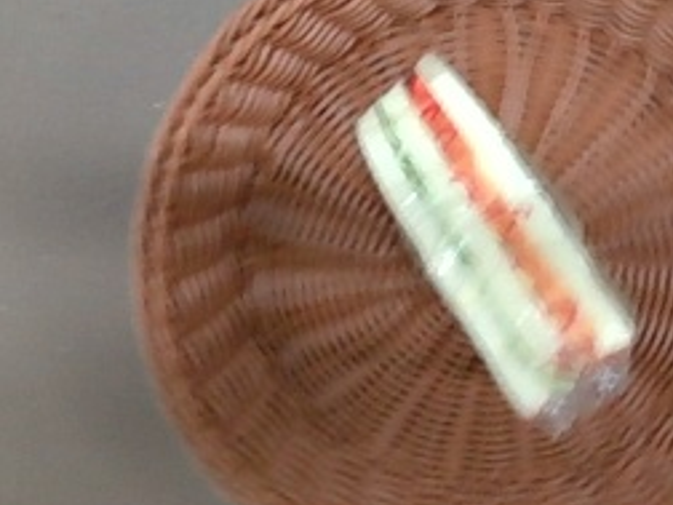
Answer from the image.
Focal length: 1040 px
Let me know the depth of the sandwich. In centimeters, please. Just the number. 36.9
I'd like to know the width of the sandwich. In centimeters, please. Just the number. 5.2
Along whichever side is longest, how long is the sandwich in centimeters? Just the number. 15.0
